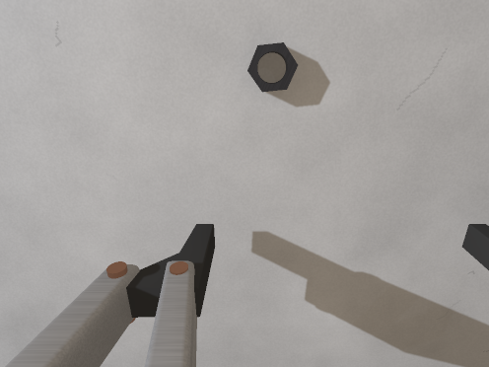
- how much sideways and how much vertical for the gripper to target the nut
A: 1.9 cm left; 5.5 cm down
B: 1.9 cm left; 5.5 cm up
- B
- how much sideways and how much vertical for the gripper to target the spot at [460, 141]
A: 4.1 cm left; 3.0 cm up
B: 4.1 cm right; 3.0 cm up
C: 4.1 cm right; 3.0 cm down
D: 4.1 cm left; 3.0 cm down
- B
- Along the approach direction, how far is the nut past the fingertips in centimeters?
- 0.6 cm.
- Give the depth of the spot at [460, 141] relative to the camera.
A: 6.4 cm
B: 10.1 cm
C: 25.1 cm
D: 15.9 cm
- B
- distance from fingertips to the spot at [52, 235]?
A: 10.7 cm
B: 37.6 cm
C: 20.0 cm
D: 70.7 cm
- A
